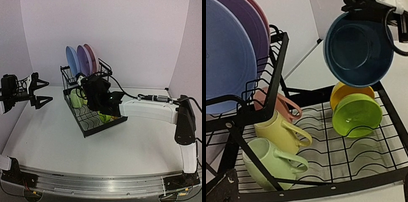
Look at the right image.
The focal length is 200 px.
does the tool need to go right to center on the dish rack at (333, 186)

Yep.

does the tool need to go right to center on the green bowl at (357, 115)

Yep.

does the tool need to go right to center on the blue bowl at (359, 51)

Yep.

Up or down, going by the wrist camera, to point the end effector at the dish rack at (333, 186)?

Down, toward the dish rack at (333, 186).

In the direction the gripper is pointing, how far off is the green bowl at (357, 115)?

I'd say 295 mm.

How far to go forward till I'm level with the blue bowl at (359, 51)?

Something like 242 mm.

